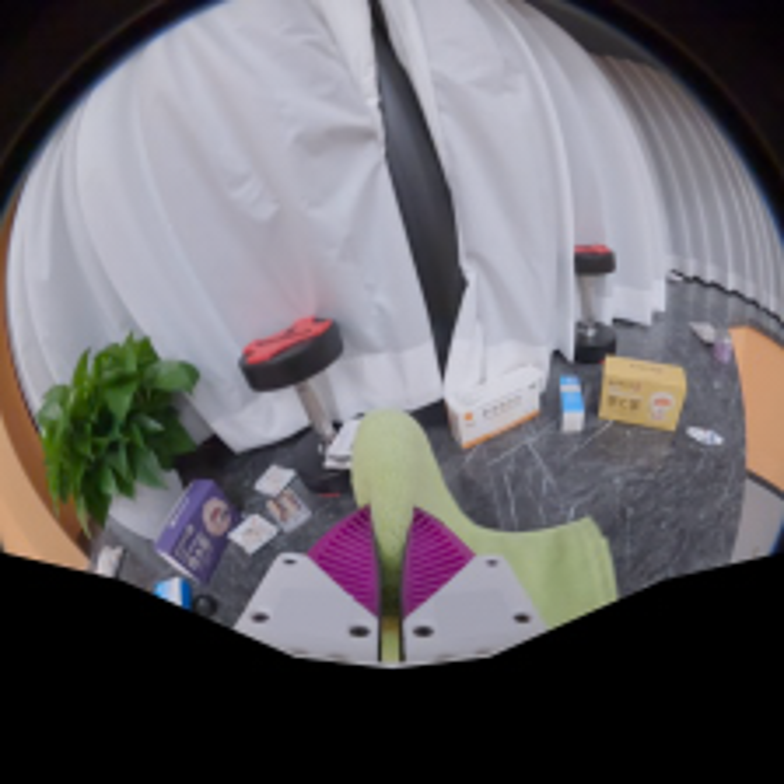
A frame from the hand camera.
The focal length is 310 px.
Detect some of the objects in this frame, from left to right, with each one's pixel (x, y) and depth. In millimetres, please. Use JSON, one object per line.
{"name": "blue white box", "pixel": [176, 589], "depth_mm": 317}
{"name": "purple box", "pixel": [194, 537], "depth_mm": 373}
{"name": "small white card", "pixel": [257, 530], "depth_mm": 455}
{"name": "small white card", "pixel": [274, 481], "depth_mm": 563}
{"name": "small white card", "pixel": [288, 512], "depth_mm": 483}
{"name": "white orange box", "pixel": [505, 404], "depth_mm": 497}
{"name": "blue white box", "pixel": [572, 397], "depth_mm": 478}

